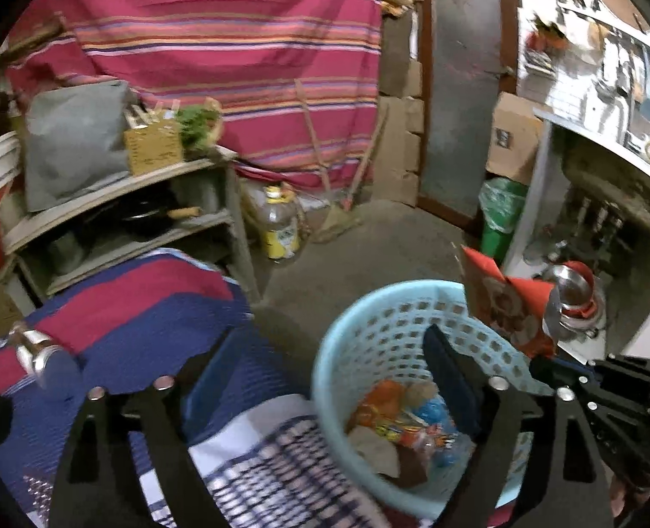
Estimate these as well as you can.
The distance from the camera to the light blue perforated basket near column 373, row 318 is 27.2 cm.
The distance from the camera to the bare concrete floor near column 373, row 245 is 129.5 cm.
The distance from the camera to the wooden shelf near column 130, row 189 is 51.7 cm.
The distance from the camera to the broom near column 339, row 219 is 137.9 cm.
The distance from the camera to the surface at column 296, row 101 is 110.5 cm.
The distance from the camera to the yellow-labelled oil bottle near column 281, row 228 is 107.7 cm.
